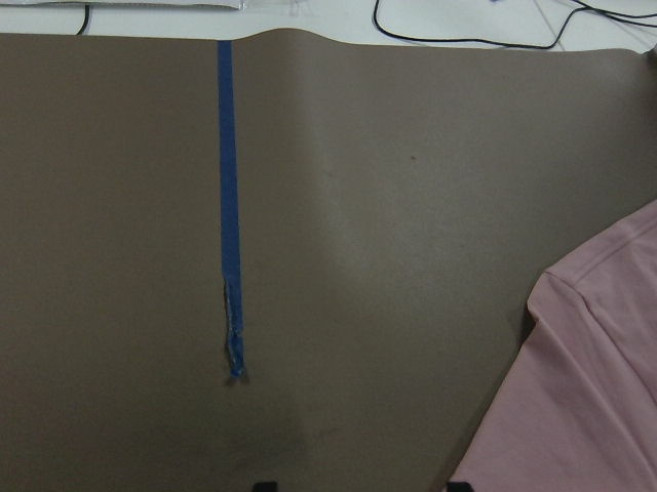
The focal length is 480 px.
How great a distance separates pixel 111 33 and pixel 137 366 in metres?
0.413

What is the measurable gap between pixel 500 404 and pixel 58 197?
261mm

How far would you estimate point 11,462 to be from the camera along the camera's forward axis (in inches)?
7.80

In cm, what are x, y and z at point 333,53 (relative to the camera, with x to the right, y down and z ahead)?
(0.3, -14.8, 36.1)

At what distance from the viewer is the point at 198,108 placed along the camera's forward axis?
1.033ft

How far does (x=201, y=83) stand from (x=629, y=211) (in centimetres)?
30.3

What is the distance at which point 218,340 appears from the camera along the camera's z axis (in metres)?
0.237

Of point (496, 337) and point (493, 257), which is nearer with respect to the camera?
point (496, 337)

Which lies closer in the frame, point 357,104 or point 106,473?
point 106,473

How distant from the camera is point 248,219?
10.83 inches

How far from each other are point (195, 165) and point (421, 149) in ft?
0.486

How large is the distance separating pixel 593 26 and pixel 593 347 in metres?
0.554

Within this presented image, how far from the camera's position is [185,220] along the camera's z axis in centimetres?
26.9

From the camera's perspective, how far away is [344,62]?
358mm

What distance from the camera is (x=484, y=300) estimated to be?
27.0 cm

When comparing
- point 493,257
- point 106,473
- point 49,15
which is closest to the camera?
point 106,473

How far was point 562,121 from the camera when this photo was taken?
359mm

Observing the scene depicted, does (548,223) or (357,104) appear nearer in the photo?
(548,223)

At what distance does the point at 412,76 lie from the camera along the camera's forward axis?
36.1 cm

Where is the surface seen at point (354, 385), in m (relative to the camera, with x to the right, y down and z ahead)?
(0.013, 0.067, 0.235)

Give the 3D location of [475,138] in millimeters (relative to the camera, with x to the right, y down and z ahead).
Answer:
(103, -77, 336)

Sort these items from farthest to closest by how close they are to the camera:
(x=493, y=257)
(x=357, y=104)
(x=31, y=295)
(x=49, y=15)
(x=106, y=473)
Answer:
(x=49, y=15) → (x=357, y=104) → (x=493, y=257) → (x=31, y=295) → (x=106, y=473)

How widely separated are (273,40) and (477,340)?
25.9 cm
